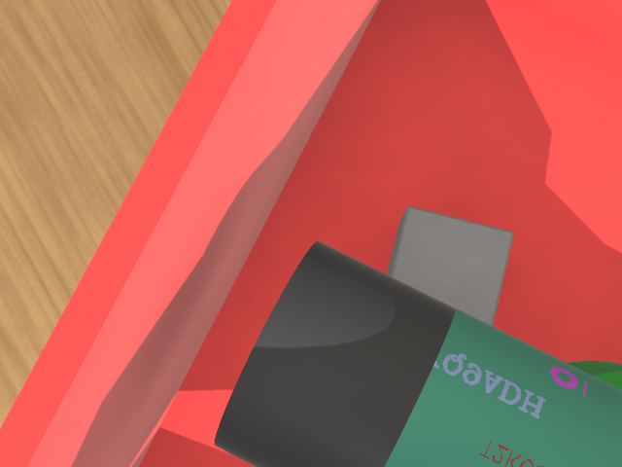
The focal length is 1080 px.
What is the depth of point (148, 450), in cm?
36.7
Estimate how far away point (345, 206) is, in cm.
38.0
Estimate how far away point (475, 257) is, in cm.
34.3
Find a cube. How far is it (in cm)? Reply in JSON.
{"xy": [452, 260], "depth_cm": 34.2}
